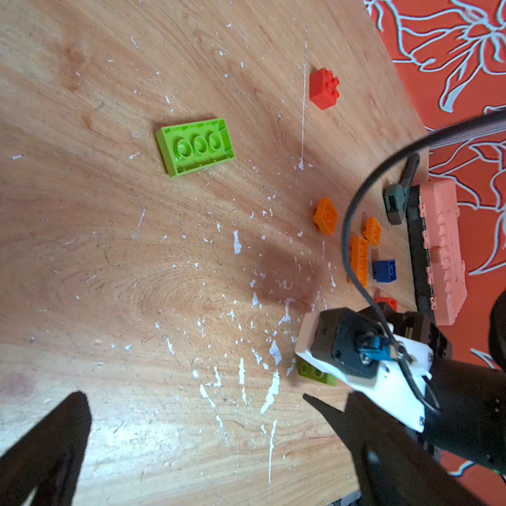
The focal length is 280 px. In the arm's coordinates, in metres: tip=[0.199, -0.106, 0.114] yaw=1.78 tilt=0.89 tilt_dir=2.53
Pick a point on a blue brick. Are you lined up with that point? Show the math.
Blue brick: pixel (383, 267)
Where the gripper would land if lowered vertically: (101, 347)
Gap right in the image ~ 0.422 m
Gap up in the image ~ 0.046 m
Image right, in the arm's axes = (cos(yaw), sin(yaw)) = (cos(1.78), sin(1.78)) = (-0.208, 0.978)
Image up, in the arm's axes = (-sin(yaw), cos(yaw)) = (-0.978, -0.208)
Move = gap right * image right + gap up * image up = 0.422 * (-0.208, 0.978) + 0.046 * (-0.978, -0.208) = (-0.133, 0.403) m
Goal = tip + move = (0.199, -0.106) + (-0.133, 0.403) = (0.066, 0.297) m
Length of the move = sqrt((-0.133)**2 + 0.403**2) = 0.424 m
Lined up (within 0.02 m)? 0.424 >= 0.02, so no
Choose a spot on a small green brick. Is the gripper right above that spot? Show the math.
Small green brick: pixel (195, 144)
Where the gripper would land if lowered vertically: (101, 347)
Gap right in the image ~ 0.060 m
Gap up in the image ~ 0.130 m
Image right, in the arm's axes = (cos(yaw), sin(yaw)) = (cos(1.78), sin(1.78)) = (-0.208, 0.978)
Image up, in the arm's axes = (-sin(yaw), cos(yaw)) = (-0.978, -0.208)
Move = gap right * image right + gap up * image up = 0.060 * (-0.208, 0.978) + 0.130 * (-0.978, -0.208) = (-0.140, 0.032) m
Goal = tip + move = (0.199, -0.106) + (-0.140, 0.032) = (0.059, -0.074) m
Length of the move = sqrt((-0.140)**2 + 0.032**2) = 0.144 m
Lined up (within 0.02 m)? 0.144 >= 0.02, so no
